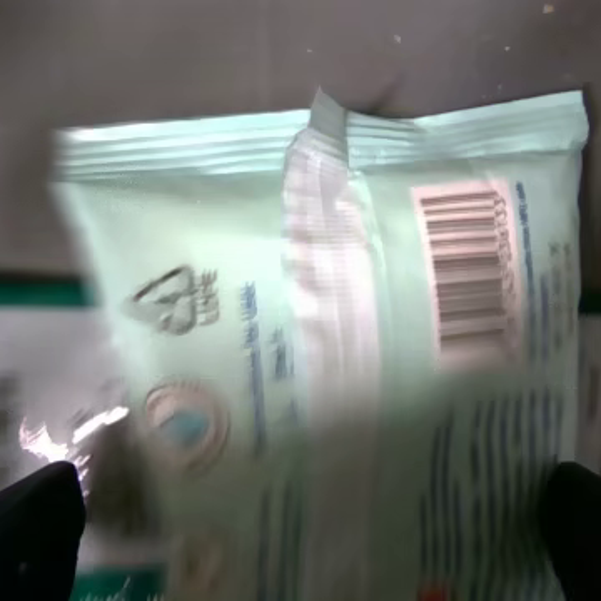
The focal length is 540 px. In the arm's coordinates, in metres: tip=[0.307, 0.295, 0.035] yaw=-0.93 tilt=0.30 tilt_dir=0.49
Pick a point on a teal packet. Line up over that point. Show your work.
Teal packet: at (338, 294)
Spot straight below the gripper: (306, 492)
Error right in the picture ≈ 0.005 m
Error up in the picture ≈ 0.035 m
Picture right, in the arm's axes = (cos(yaw), sin(yaw)) = (cos(-0.93), sin(-0.93)) = (0.598, -0.802)
Picture up, in the arm's axes = (-sin(yaw), cos(yaw)) = (0.802, 0.598)
Move = error right × picture right + error up × picture up = 0.005 × (0.598, -0.802) + 0.035 × (0.802, 0.598) = (0.031, 0.017) m
Goal = tip + move = (0.307, 0.295) + (0.031, 0.017) = (0.338, 0.312) m
Distance to move = √(0.031² + 0.017²) = 0.035 m
Lined up before moving (within 0.02 m)? 0.035 ≥ 0.02, so no
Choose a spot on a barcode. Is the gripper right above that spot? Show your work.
Barcode: at (464, 209)
Spot straight below the gripper: (306, 492)
Error right in the picture ≈ 0.027 m
Error up in the picture ≈ 0.050 m
Picture right, in the arm's axes = (cos(yaw), sin(yaw)) = (cos(-0.93), sin(-0.93)) = (0.598, -0.802)
Picture up, in the arm's axes = (-sin(yaw), cos(yaw)) = (0.802, 0.598)
Move = error right × picture right + error up × picture up = 0.027 × (0.598, -0.802) + 0.050 × (0.802, 0.598) = (0.056, 0.008) m
Goal = tip + move = (0.307, 0.295) + (0.056, 0.008) = (0.363, 0.303) m
Distance to move = √(0.056² + 0.008²) = 0.057 m
Lined up (within 0.02 m)? 0.057 ≥ 0.02, so no
